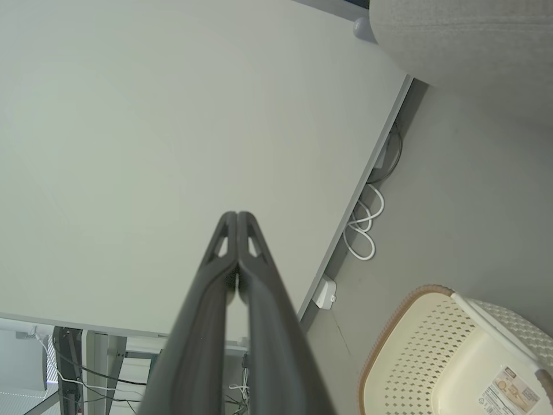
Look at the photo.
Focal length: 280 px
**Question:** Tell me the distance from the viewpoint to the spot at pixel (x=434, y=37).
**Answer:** 26.7 centimeters

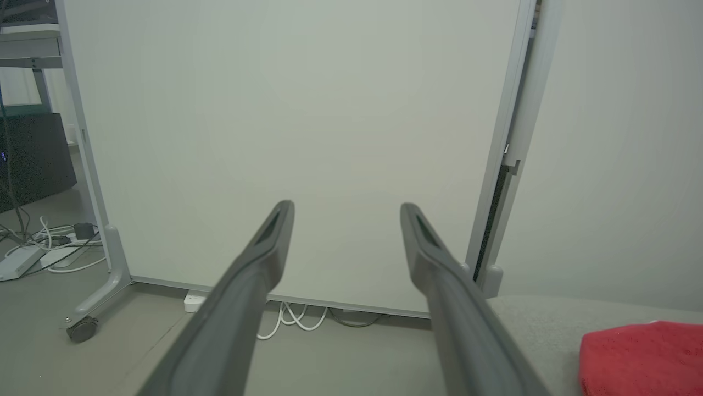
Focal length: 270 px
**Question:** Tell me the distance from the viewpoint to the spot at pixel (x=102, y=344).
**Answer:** 64.4 centimeters

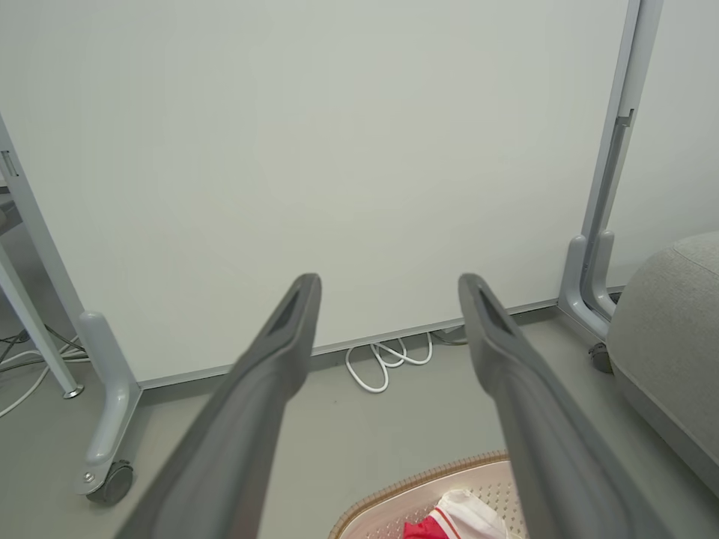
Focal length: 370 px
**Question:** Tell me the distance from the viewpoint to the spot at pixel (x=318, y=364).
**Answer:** 84.2 centimeters

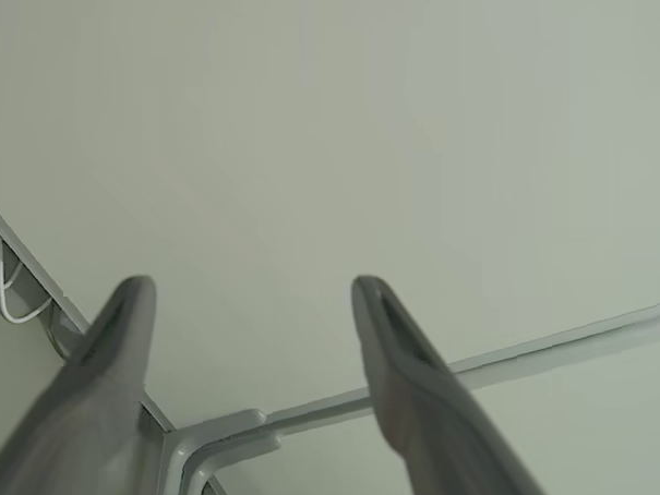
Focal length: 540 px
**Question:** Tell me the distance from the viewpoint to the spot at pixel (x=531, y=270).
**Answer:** 79.1 centimeters

